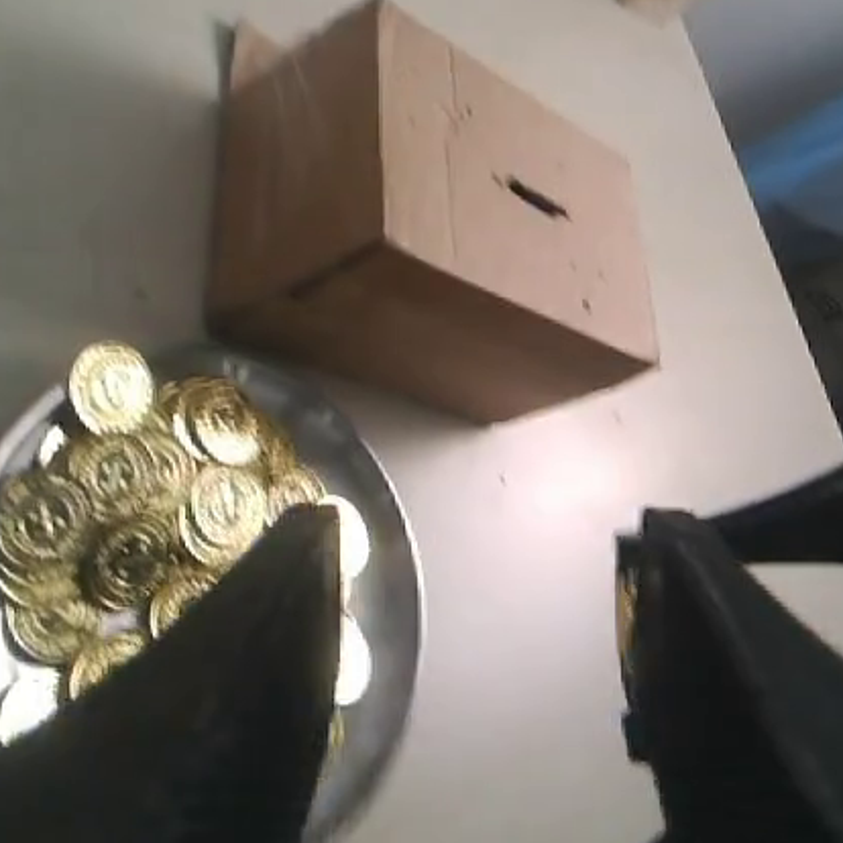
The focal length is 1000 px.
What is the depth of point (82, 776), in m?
0.064
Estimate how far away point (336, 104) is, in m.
0.414
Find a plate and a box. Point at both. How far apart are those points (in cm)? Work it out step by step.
Plate: at (389, 563), depth: about 44.1 cm
Box: at (436, 196), depth: about 40.2 cm
Offset across the image: about 15.8 cm
Depth offset = 44.1 - 40.2 = 3.9 cm
Total distance = sqrt(offset across the image^2 + depth offset^2) = sqrt(15.8^2 + 3.9^2) = 16.3 cm
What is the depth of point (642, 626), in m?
0.112
